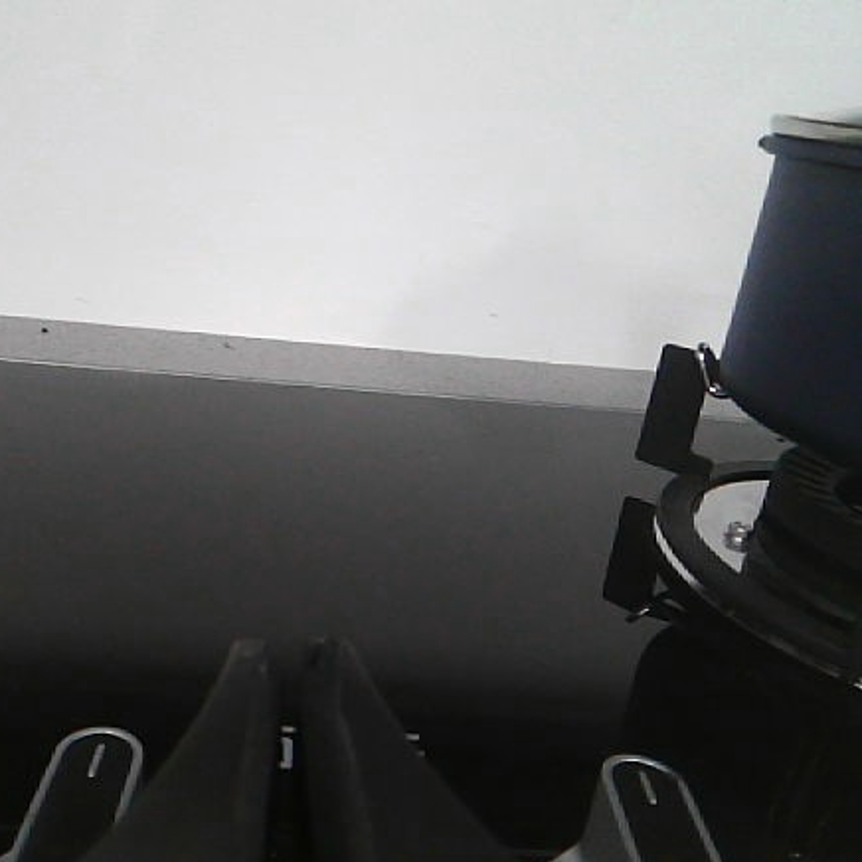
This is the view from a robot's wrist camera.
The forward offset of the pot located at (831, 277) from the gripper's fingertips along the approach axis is 6.8in.
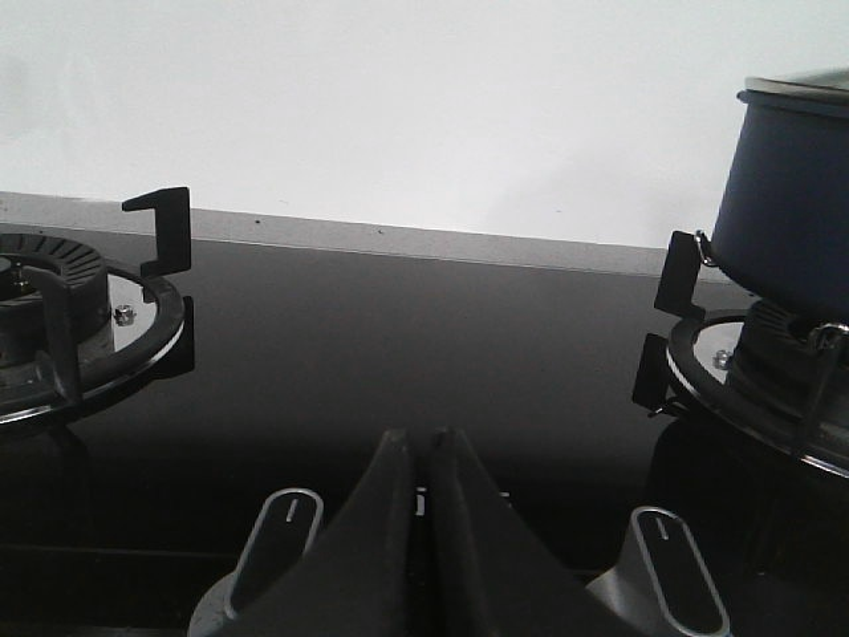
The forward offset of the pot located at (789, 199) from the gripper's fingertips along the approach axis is 6.7in.
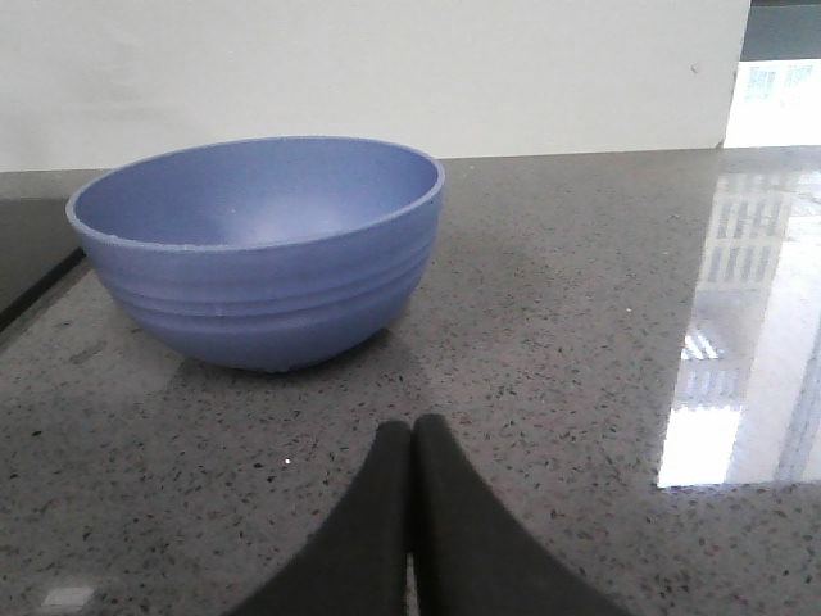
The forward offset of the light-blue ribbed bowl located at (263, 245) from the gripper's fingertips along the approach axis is 3.6in.
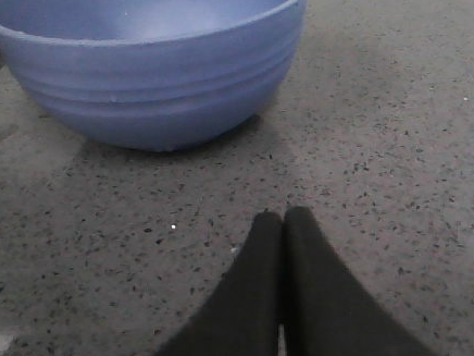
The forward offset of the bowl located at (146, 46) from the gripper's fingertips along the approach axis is 3.5in.
